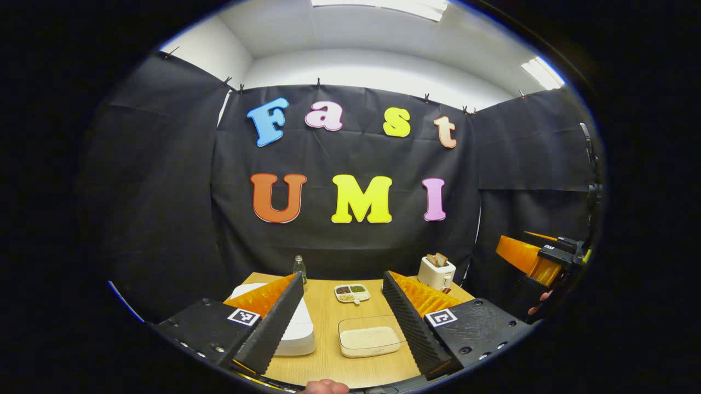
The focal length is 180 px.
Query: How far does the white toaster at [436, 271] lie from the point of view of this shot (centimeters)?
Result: roughly 67.0 cm
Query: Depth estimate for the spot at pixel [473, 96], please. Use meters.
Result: roughly 1.045 m
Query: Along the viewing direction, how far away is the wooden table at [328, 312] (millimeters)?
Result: roughly 573 mm
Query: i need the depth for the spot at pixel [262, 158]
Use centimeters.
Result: roughly 93.4 cm
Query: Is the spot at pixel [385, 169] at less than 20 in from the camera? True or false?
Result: false
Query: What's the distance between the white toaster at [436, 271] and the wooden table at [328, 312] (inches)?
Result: roughly 20.3 in
